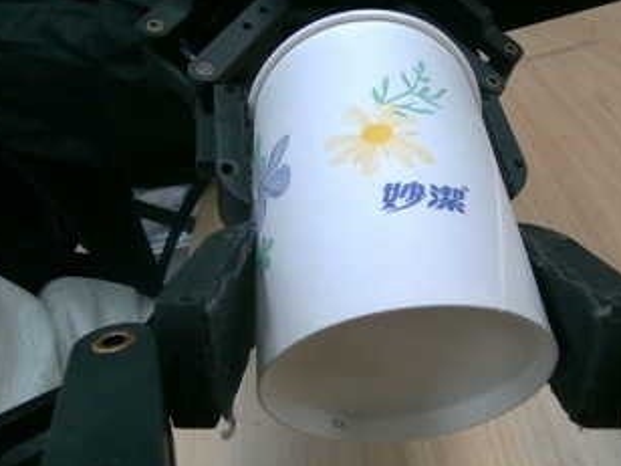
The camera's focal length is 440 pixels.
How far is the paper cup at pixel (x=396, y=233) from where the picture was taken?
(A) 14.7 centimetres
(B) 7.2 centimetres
(B)
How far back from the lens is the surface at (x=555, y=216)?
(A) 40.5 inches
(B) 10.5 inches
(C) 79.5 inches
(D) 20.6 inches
(B)
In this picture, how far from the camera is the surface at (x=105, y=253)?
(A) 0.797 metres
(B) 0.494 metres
(B)
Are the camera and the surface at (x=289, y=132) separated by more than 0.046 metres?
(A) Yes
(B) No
(A)
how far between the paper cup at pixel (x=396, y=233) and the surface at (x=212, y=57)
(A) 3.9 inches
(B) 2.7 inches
(A)
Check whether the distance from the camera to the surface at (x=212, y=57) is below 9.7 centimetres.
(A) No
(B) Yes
(A)
